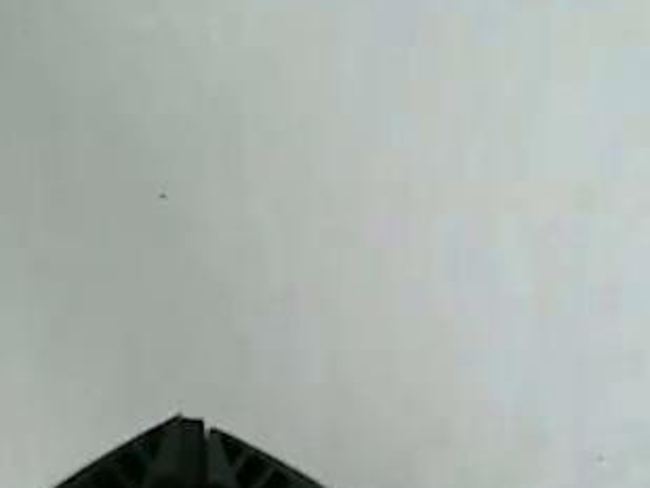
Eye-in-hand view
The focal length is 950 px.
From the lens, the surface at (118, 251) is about 19.9cm away.
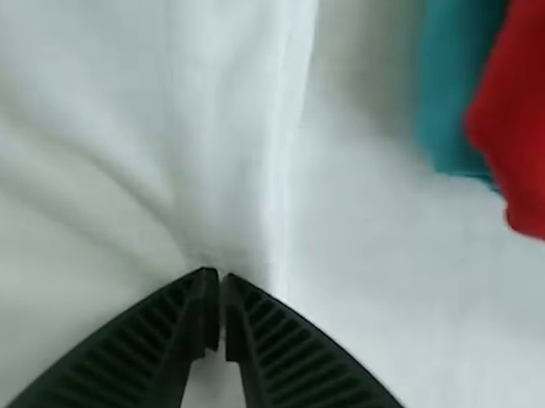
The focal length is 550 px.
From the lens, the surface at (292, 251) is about 12.9cm away.
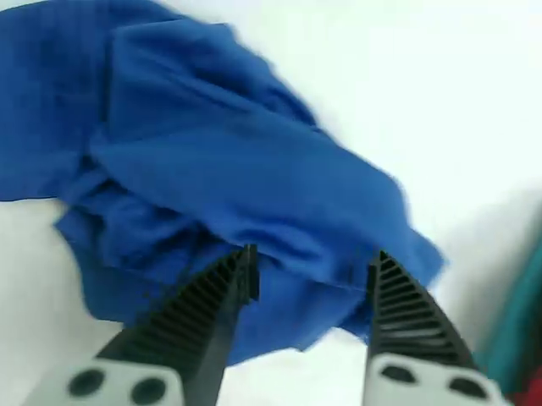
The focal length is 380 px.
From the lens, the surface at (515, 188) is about 22.4cm away.
